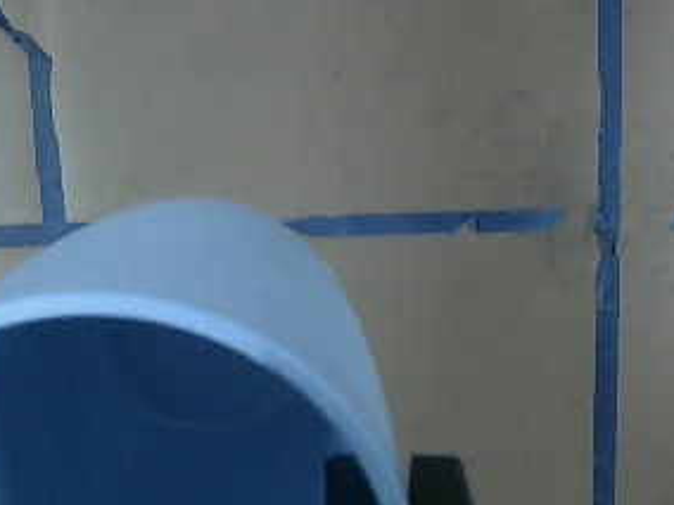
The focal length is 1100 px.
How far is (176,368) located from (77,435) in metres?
0.028

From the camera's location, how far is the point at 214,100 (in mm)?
454

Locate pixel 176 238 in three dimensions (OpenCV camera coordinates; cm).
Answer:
(-2.8, -0.3, 19.2)

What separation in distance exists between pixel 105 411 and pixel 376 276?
0.256 meters

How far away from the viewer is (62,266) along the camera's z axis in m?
0.164

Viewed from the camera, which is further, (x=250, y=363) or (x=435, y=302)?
(x=435, y=302)

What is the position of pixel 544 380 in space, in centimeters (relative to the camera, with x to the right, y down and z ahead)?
(9.0, 5.5, 48.9)

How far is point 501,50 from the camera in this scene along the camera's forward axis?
44.9 centimetres

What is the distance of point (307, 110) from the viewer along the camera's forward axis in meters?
0.456

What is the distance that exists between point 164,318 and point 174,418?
0.345 feet

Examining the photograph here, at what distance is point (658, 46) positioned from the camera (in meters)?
0.449

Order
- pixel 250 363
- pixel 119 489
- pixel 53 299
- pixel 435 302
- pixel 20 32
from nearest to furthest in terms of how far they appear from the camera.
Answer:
pixel 53 299 < pixel 119 489 < pixel 250 363 < pixel 20 32 < pixel 435 302

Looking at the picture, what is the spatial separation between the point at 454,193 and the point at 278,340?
329mm

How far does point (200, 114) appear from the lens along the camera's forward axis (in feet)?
1.497

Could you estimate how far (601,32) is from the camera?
17.60 inches

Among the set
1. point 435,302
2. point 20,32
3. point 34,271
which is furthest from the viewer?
point 435,302

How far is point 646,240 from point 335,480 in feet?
1.136

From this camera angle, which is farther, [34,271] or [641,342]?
[641,342]

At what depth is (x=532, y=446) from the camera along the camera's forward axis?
49.7 centimetres

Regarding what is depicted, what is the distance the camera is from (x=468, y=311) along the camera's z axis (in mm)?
480

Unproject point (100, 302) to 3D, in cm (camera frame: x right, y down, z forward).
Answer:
(-3.0, 0.6, 13.9)

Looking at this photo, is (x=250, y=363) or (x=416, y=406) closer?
(x=250, y=363)

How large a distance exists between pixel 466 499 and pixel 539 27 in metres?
0.330
